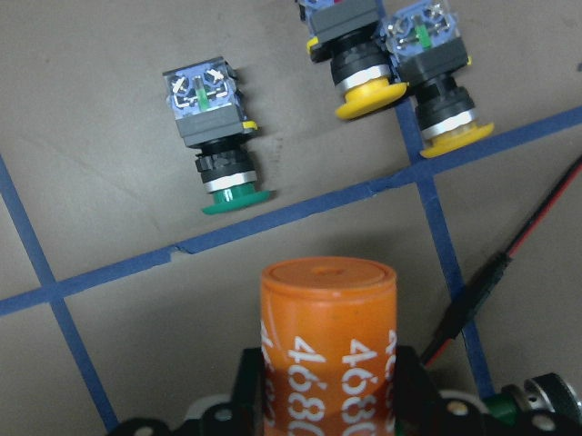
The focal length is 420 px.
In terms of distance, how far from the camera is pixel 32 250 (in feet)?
0.85

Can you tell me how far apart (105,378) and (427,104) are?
0.26 metres

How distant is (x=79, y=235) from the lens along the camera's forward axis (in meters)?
0.26

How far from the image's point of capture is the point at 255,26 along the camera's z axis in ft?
0.78

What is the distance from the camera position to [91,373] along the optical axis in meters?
0.27

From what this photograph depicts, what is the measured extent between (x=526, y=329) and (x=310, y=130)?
0.18 meters

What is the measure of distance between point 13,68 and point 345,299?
0.24 metres

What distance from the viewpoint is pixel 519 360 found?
267mm

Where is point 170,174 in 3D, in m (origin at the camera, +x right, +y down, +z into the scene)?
(-0.073, -0.027, 0.252)

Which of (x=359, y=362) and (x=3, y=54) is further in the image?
(x=3, y=54)

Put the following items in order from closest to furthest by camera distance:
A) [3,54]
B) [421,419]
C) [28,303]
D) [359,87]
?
[421,419] < [359,87] < [3,54] < [28,303]

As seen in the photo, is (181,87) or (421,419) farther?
(181,87)

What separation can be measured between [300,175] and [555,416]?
6.94 inches

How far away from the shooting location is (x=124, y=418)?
0.913ft

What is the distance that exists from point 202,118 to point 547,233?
212 mm

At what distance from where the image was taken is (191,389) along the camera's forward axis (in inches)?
10.80

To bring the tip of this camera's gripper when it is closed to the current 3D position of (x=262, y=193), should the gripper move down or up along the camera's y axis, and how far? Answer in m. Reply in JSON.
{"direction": "up", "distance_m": 0.072}

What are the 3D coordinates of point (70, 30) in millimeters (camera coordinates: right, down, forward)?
(-127, -108, 239)

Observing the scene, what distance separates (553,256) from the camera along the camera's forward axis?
0.839 feet

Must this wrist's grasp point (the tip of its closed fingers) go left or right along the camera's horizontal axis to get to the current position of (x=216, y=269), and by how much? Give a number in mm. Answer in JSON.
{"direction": "left", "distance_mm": 60}

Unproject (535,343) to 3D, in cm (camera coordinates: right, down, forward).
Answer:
(15.2, 7.8, 26.5)

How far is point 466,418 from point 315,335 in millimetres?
45

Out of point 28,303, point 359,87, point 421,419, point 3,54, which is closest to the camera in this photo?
point 421,419

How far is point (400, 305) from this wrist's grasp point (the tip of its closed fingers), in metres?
0.12

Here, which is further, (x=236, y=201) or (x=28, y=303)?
(x=28, y=303)

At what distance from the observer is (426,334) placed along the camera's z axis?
0.870 ft

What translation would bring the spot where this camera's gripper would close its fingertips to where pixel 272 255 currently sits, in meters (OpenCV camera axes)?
(-0.025, -0.035, 0.099)
